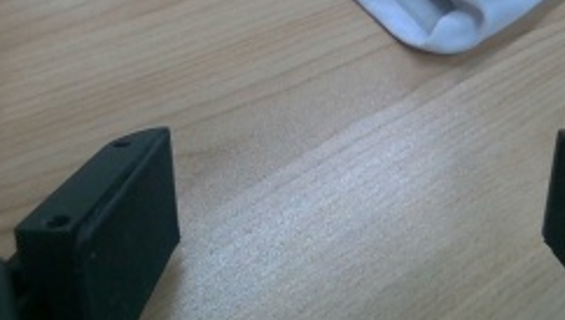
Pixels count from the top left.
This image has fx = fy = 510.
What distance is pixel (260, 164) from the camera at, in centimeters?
12.5 cm

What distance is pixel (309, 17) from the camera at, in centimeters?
15.7 cm

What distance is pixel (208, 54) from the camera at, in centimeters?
14.4 cm

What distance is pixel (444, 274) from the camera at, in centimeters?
11.4 cm

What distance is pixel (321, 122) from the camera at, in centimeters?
13.4 cm

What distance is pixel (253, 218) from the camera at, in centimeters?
11.7 cm

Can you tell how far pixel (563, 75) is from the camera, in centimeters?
15.5 cm

